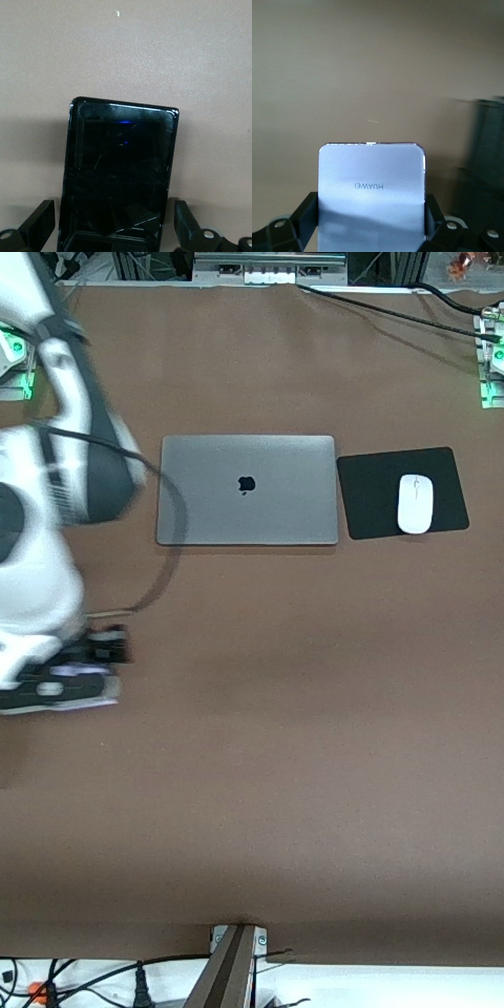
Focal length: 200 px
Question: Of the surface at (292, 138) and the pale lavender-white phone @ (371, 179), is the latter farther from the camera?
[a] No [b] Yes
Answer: [a] No

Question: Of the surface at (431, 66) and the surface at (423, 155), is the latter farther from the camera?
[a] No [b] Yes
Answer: [a] No

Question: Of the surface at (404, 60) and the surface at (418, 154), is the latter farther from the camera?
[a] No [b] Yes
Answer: [a] No

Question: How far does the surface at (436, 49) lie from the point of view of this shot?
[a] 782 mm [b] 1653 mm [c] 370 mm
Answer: [c] 370 mm

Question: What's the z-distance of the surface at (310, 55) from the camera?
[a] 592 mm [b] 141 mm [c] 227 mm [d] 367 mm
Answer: [d] 367 mm

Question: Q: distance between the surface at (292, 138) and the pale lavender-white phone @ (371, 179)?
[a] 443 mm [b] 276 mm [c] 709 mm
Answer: [b] 276 mm

